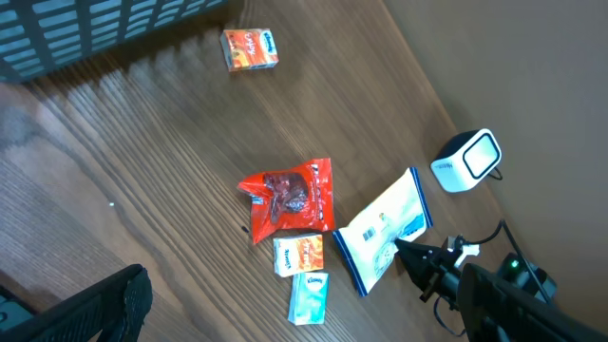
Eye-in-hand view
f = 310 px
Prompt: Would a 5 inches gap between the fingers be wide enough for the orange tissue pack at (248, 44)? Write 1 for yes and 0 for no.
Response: 1

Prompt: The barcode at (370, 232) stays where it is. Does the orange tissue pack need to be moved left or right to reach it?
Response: Right

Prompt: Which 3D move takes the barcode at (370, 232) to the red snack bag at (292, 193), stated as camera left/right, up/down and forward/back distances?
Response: Left: 5.2 inches, up: 2.9 inches, back: 4.2 inches

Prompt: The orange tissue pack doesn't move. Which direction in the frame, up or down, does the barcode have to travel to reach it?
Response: Up

